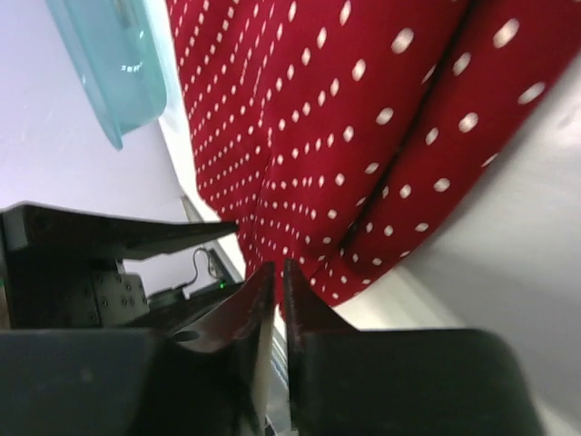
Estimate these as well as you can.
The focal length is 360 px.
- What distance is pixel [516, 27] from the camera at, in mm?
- 61 mm
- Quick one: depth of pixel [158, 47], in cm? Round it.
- 39 cm
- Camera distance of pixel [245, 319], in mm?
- 85 mm
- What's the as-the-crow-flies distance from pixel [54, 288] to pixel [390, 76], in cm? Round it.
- 18 cm
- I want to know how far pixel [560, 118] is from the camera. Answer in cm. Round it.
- 7 cm
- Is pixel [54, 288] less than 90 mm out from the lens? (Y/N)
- N
